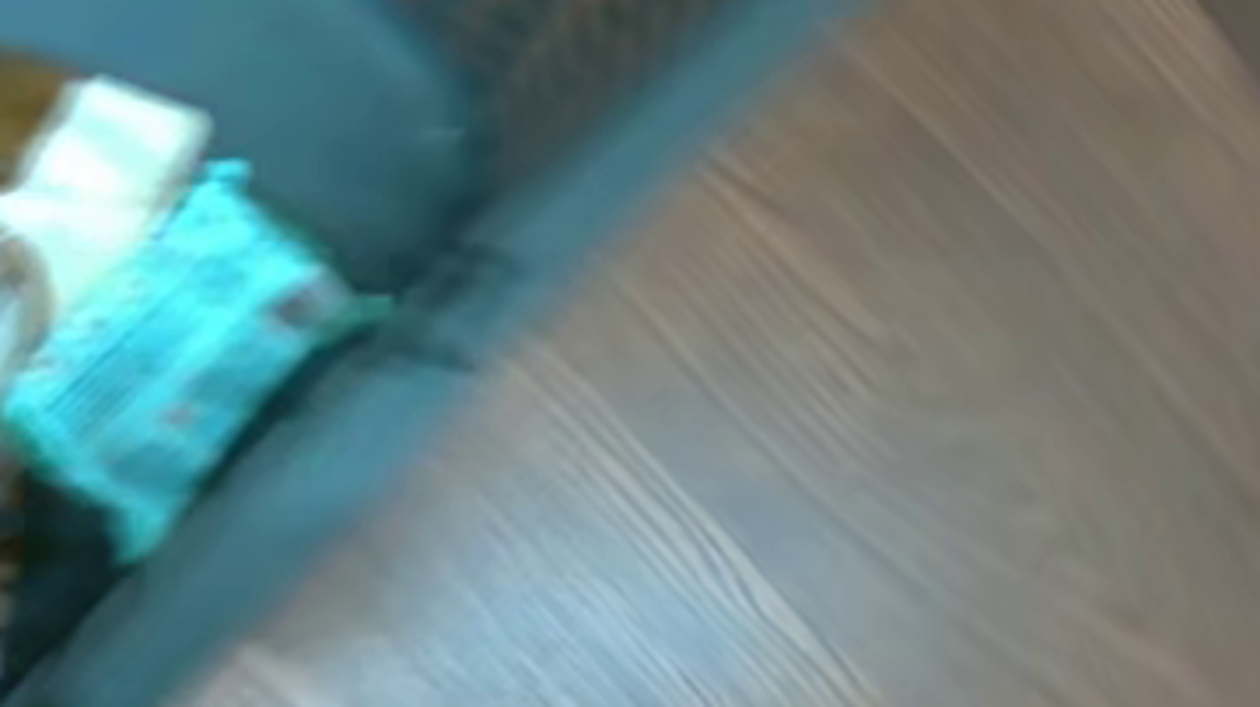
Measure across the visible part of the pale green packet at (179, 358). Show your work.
True size: about 11.7 cm
Endpoints: (56, 485), (296, 240)
Size in pixels = sqrt((296 - 56)^2 + (485 - 240)^2) = 343 px
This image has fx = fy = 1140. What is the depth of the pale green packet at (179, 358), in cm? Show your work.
Distance = focal length * true size / size in pixels = 1140 * 11.7 / 343 = 38.9 cm
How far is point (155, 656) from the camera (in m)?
0.186
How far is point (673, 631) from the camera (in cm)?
48.2
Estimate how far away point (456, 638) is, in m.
0.460
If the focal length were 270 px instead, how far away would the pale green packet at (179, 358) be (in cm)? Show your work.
Distance = focal length * true size / size in pixels = 270 * 11.7 / 343 = 9.2 cm
